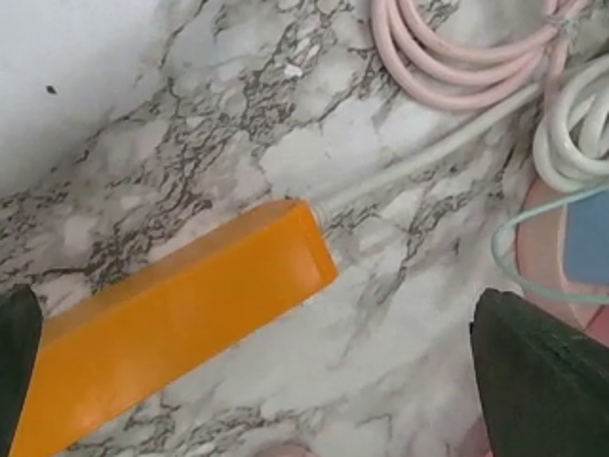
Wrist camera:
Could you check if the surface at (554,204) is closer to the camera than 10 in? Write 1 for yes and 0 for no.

0

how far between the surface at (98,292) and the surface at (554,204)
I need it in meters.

0.200 m or so.

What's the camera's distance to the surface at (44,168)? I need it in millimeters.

Estimated at 279 mm.

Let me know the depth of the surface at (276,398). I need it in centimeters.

That's 31.7 cm.

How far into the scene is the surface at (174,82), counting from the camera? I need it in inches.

Roughly 11.7 in from the viewpoint.

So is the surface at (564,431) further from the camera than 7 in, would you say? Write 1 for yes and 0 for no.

0

